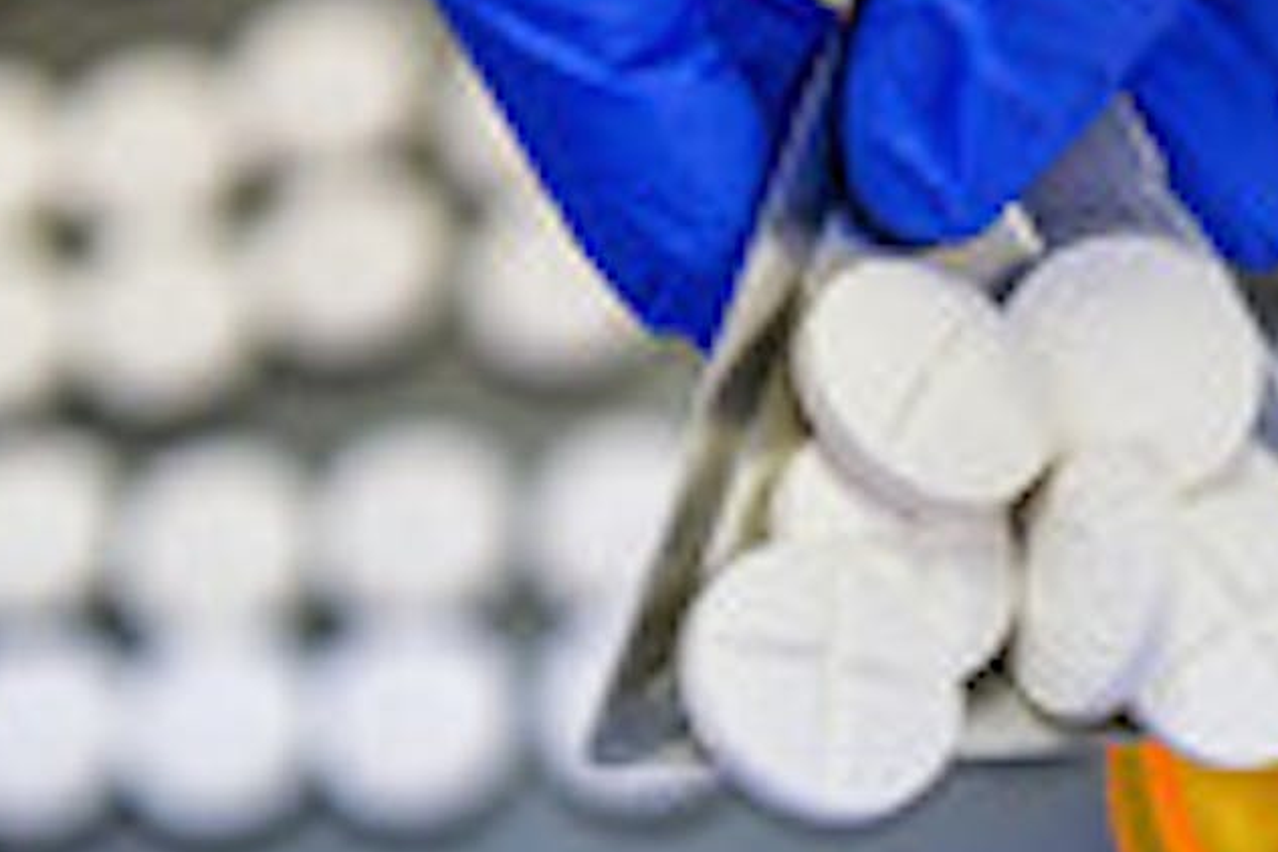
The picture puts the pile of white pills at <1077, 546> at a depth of twenty-four centimetres.
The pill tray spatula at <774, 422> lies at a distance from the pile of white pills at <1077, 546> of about two centimetres.
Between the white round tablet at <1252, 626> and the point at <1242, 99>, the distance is four centimetres.
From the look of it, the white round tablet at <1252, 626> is twenty-four centimetres from the camera.
